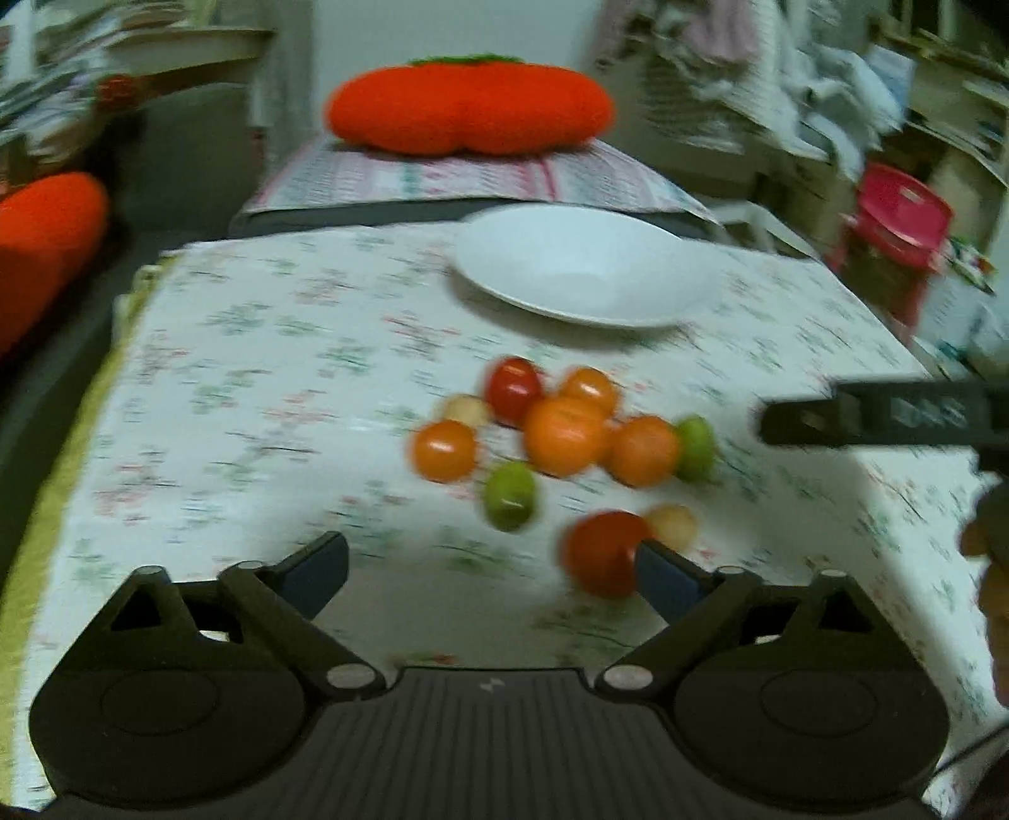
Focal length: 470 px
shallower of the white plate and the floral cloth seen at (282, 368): the floral cloth
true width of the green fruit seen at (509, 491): 2cm
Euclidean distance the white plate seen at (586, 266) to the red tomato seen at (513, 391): 21cm
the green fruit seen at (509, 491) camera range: 20cm
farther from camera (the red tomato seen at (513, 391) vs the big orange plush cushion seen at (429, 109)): the big orange plush cushion
